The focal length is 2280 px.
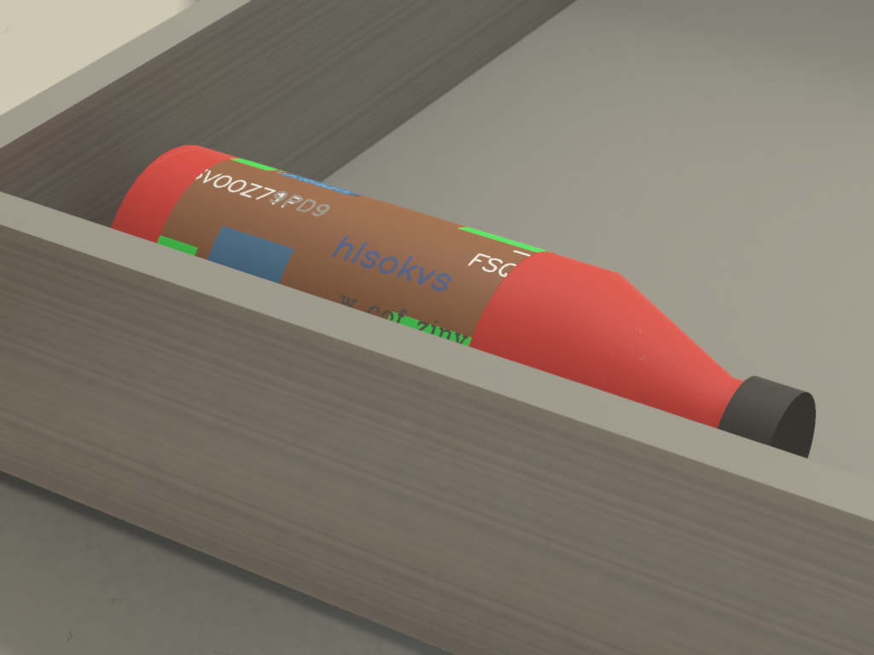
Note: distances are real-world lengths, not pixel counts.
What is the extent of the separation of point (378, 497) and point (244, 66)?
0.185 m

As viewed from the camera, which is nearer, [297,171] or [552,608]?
[552,608]

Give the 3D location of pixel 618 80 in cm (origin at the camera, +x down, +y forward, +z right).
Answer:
(-8.2, 76.0, 6.0)

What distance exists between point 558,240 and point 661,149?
2.63 inches

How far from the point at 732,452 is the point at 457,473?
66 mm

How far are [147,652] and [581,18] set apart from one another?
1.165 ft

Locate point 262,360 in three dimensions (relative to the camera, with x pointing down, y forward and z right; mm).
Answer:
(7, 507, -39)

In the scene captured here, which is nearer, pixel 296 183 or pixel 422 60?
pixel 296 183

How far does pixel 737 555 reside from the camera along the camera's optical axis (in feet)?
1.499

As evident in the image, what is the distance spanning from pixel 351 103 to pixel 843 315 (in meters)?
0.170

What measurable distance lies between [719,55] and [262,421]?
1.030ft

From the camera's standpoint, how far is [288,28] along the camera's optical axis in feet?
2.173

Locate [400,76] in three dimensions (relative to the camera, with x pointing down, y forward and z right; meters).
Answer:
(-0.080, 0.725, -0.012)

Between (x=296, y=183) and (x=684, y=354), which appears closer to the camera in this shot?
(x=684, y=354)

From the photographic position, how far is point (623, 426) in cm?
46.2

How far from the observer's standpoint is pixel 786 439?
0.524 metres

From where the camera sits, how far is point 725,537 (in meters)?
0.457

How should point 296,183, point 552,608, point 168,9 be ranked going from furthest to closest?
1. point 168,9
2. point 296,183
3. point 552,608

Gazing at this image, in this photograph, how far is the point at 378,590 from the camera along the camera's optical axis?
20.53 inches

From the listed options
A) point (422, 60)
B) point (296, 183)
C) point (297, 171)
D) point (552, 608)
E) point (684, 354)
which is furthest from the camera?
point (422, 60)

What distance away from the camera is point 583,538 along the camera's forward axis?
0.478 metres

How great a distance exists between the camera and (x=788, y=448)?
1.727ft

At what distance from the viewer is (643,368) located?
52.8 cm
